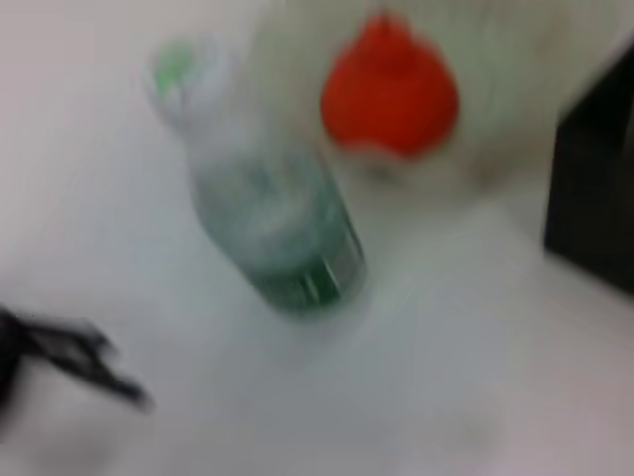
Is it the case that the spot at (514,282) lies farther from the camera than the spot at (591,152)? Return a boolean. true
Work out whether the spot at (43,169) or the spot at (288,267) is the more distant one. Looks like the spot at (43,169).
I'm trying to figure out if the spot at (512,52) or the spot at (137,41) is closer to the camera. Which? That would be the spot at (512,52).
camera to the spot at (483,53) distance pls Estimated at 417 mm.
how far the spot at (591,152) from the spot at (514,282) Close to 108 mm.
